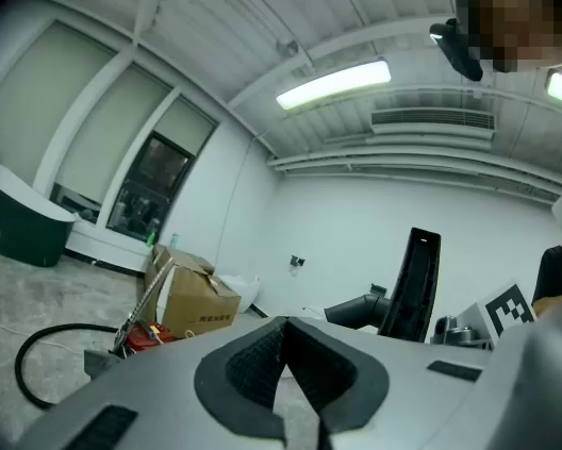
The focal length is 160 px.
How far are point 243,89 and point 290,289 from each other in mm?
2754

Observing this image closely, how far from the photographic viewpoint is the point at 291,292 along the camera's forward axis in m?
2.103

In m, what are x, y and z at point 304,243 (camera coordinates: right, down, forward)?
(0.345, 0.259, 2.282)

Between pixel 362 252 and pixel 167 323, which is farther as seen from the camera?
pixel 362 252

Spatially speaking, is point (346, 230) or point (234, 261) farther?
point (234, 261)

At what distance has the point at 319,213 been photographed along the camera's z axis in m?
2.328

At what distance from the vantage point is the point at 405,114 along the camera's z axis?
1.186 meters

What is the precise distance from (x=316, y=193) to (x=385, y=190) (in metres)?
1.027

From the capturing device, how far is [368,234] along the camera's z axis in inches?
70.12

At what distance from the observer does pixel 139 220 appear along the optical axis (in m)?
1.834

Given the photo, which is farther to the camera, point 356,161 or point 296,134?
point 296,134

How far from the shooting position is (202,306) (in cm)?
123.7

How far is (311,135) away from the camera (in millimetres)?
2299

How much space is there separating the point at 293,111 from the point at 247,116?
0.758 meters

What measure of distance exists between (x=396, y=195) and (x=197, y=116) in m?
3.001

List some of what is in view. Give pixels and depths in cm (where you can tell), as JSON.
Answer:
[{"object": "hose", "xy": [19, 365]}, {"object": "nozzle", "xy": [415, 285], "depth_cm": 15.6}]

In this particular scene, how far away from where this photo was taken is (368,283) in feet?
5.124

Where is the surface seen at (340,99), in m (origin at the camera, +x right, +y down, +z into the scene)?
(0.640, -1.406, 1.487)
